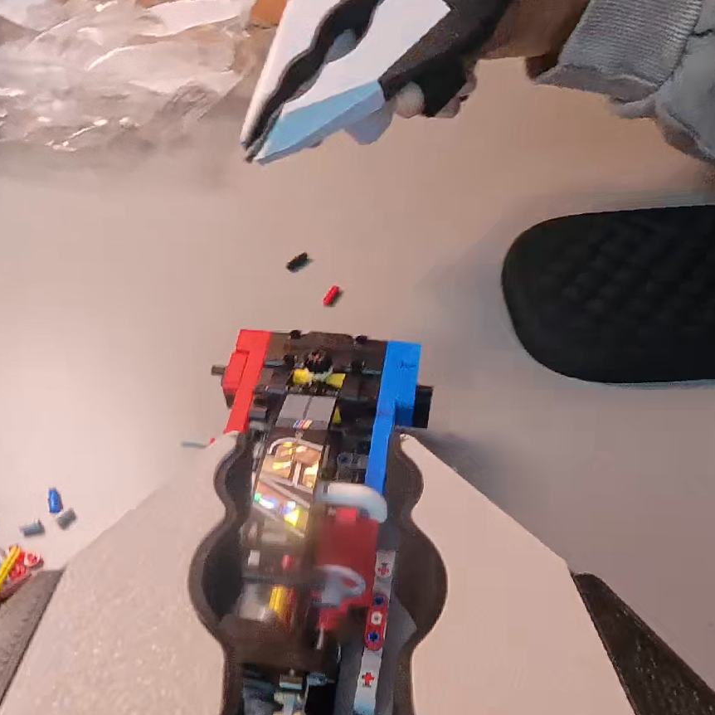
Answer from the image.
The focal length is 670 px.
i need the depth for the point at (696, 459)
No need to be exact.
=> 34 cm
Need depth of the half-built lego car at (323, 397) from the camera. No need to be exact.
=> 29 cm
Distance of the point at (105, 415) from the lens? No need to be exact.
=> 36 cm
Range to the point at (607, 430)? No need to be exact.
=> 35 cm
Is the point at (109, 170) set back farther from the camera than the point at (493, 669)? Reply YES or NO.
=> YES
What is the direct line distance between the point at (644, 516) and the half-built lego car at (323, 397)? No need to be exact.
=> 16 cm
